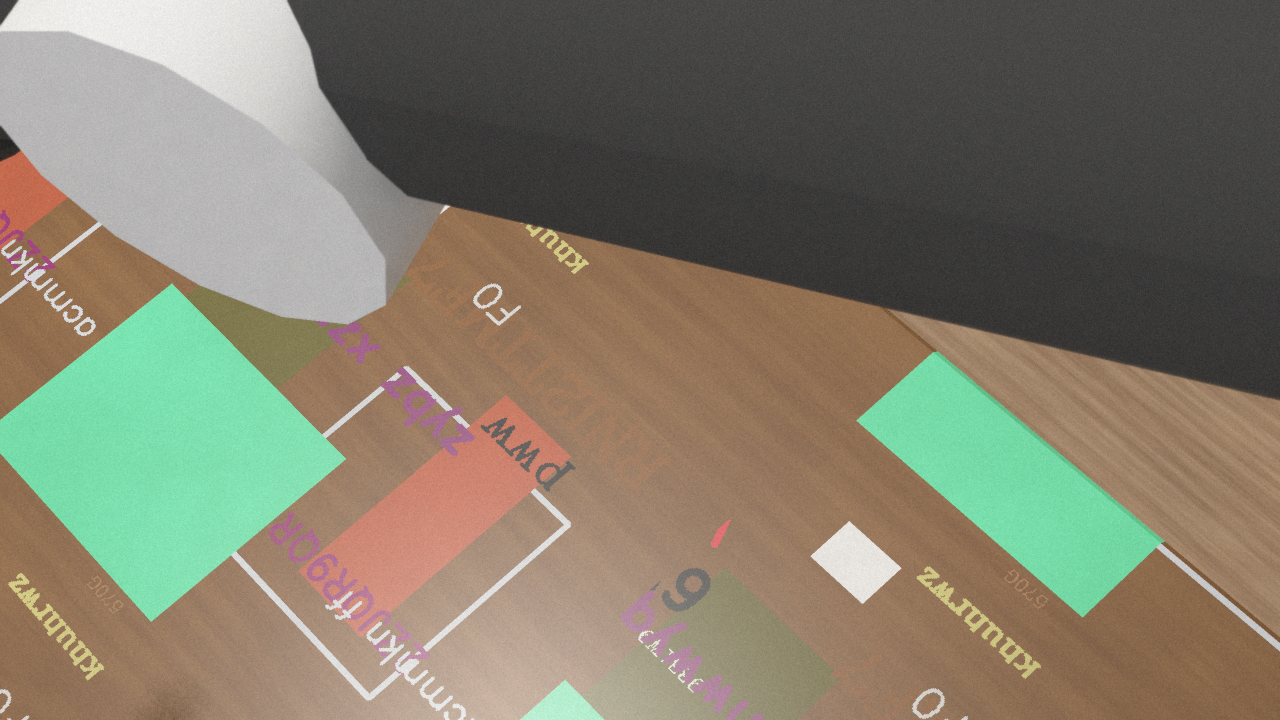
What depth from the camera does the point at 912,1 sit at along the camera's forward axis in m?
0.297

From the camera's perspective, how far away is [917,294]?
312mm

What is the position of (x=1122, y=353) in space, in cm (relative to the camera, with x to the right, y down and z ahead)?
(5.7, -0.1, 29.7)

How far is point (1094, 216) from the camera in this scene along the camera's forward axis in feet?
0.918

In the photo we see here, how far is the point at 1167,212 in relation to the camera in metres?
0.273

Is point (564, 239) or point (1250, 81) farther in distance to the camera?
point (564, 239)

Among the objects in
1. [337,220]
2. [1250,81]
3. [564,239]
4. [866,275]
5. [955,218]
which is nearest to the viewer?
[1250,81]

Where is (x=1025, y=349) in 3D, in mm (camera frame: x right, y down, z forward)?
(238, -6, 1542)

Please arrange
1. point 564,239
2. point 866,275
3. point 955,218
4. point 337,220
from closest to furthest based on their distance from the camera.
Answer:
point 955,218, point 866,275, point 337,220, point 564,239

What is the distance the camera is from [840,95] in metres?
0.302

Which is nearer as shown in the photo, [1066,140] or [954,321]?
[1066,140]

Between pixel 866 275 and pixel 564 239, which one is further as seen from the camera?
pixel 564 239

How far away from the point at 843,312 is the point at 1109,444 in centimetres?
77.6

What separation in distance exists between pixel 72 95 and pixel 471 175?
0.071 metres

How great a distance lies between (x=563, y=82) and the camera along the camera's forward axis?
33.5 centimetres

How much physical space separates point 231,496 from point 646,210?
0.442 metres

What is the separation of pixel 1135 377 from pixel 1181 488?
7.9cm

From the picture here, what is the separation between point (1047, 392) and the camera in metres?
1.525

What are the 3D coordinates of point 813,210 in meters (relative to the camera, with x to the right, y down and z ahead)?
(0.022, -0.019, 0.311)

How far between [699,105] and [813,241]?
0.023 meters

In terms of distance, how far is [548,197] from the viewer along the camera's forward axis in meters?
0.350

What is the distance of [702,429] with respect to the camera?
0.748 metres
